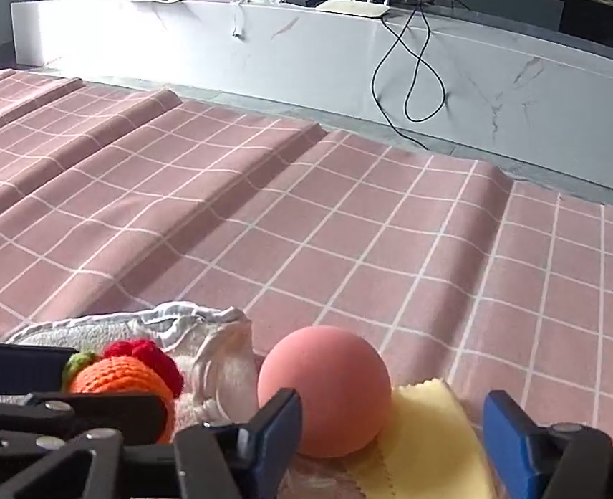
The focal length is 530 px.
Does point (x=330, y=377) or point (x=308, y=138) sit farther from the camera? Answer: point (x=308, y=138)
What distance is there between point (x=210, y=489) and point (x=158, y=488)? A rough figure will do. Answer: approximately 17 mm
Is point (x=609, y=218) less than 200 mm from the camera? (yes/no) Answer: no
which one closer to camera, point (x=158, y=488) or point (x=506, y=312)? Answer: point (x=158, y=488)
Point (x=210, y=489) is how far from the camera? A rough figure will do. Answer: approximately 72 mm
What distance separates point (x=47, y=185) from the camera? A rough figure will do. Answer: approximately 403 mm
